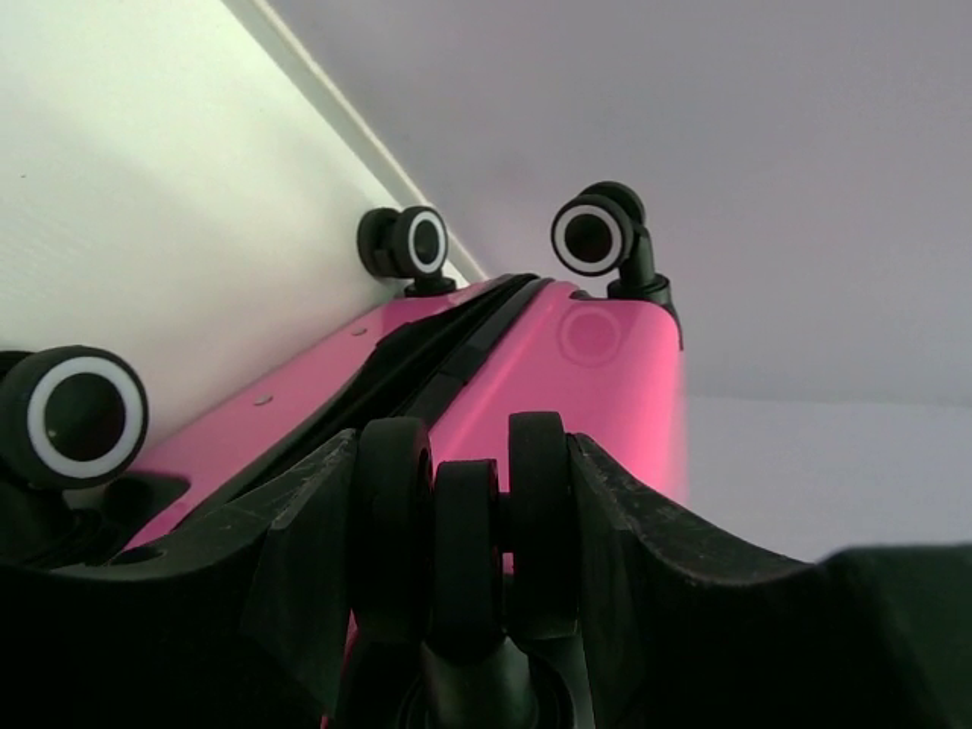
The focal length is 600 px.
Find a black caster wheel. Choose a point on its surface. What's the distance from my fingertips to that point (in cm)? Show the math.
Where the fingertips would meet: pixel (466, 438), depth ≈ 14.9 cm
Black caster wheel: pixel (72, 401), depth ≈ 19.3 cm
Ahead = object depth - fingertip depth = 19.3 - 14.9 = 4.4 cm
Right of the fingertips ≈ -13.2 cm
Down from the fingertips ≈ -0.7 cm
Distance = √(ahead² + right² + down²) = √(4.4² + (-13.2)² + (-0.7)²) = 13.9 cm
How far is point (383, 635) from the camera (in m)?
0.119
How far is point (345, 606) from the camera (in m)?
0.118
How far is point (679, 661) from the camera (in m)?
0.060
